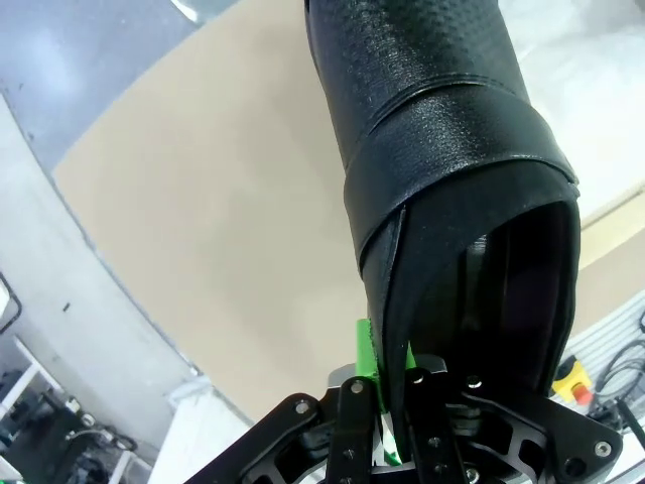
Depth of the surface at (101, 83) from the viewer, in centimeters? ~107 centimeters.
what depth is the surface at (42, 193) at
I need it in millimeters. ~1243 millimeters.
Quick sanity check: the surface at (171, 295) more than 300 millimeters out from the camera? Yes.
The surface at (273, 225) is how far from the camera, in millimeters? ~388 millimeters.
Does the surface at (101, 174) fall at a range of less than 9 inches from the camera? No.
